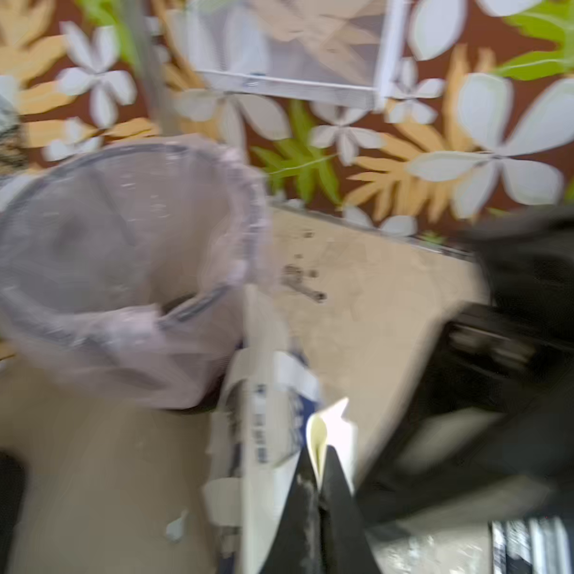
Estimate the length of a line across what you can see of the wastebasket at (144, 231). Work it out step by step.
Actual size ≈ 26.0 cm
Endpoints: (65, 383), (194, 136)
Size in pixels = √((194 - 65)² + (383 - 136)²) = 279 px
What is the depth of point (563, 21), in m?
0.402
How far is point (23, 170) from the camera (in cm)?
46.5
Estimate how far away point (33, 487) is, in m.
0.402
